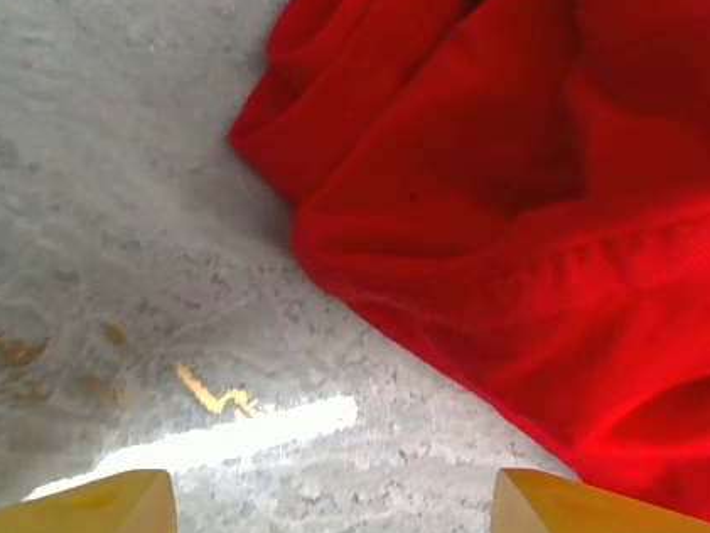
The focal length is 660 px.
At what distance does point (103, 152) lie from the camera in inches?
3.87

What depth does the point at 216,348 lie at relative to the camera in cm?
11.4

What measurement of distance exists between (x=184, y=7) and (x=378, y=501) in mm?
104

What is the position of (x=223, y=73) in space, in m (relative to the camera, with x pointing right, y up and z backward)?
(-0.022, 0.032, -0.107)

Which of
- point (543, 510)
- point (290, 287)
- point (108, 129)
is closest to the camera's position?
point (543, 510)

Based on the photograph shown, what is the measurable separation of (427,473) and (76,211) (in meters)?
0.095

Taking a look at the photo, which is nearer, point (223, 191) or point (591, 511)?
point (591, 511)

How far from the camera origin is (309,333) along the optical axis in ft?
0.410

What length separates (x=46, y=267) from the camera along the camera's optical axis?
0.315ft

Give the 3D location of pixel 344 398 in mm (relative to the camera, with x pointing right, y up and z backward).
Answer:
(-2, -26, -132)

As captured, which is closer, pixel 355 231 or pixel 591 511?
pixel 591 511

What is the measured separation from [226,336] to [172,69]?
0.045 m

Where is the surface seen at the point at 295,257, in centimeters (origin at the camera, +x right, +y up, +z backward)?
(-1.1, 0.2, -11.7)

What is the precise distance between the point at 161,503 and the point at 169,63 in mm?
65

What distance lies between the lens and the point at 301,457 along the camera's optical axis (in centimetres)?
12.8

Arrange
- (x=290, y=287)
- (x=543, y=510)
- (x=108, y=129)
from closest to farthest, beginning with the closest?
(x=543, y=510), (x=108, y=129), (x=290, y=287)

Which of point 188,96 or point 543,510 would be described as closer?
point 543,510

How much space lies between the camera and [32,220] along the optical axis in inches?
3.69

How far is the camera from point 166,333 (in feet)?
0.356

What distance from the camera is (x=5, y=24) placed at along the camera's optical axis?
3.47 inches

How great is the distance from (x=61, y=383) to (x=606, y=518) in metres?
0.078

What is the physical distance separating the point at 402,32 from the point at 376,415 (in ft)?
0.246

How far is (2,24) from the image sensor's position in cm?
8.8
